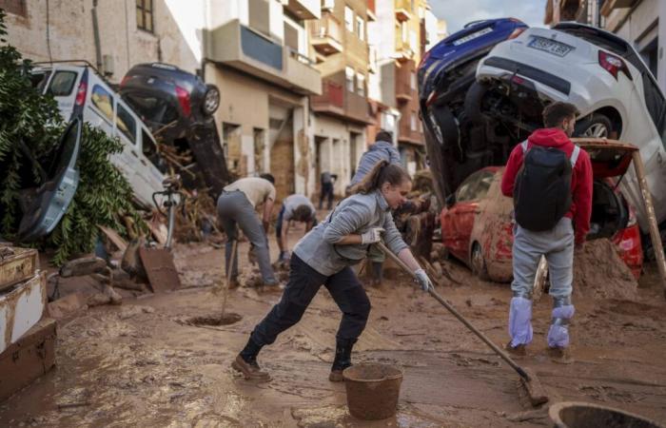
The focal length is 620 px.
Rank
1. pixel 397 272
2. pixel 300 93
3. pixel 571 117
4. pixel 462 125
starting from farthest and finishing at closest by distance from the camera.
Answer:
1. pixel 300 93
2. pixel 462 125
3. pixel 397 272
4. pixel 571 117

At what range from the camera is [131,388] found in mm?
3939

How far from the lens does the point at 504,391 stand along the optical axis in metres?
3.84

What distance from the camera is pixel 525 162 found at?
431 centimetres

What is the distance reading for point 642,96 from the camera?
7398 millimetres

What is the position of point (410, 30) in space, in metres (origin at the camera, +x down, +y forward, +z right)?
(-13.40, 45.22, 5.67)

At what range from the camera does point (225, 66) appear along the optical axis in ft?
62.1

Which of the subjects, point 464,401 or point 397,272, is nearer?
point 464,401

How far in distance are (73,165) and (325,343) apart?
352 cm

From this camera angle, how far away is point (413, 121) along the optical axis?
4544 cm

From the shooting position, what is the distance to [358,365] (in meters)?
3.61

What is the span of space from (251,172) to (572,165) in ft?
49.1

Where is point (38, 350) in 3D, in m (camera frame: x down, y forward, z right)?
(0.90, 4.09, -1.95)

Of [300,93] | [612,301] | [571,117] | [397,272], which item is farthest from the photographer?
[300,93]

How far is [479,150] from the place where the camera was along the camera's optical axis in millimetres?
9422

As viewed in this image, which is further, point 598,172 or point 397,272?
point 397,272

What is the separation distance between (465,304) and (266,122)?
1634 cm

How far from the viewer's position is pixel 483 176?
8070 mm

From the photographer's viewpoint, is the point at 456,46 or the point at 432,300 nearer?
the point at 432,300

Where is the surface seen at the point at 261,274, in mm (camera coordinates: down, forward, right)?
(753, 7707, -896)

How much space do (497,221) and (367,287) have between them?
1687 mm

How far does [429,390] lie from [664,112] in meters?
5.80

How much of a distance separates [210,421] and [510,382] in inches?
75.2
